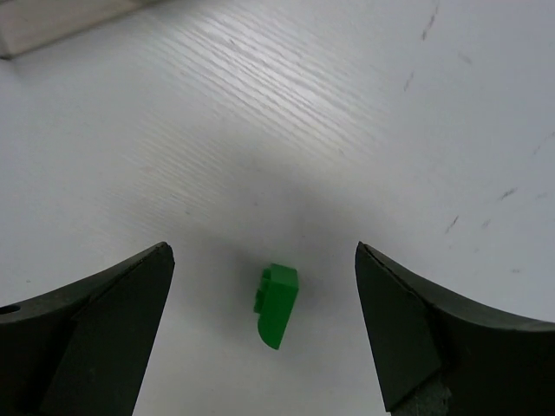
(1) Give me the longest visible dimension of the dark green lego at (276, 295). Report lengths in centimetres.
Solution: 5.1cm
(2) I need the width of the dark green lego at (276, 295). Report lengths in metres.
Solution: 0.025m
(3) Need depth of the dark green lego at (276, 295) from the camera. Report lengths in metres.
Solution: 0.220m
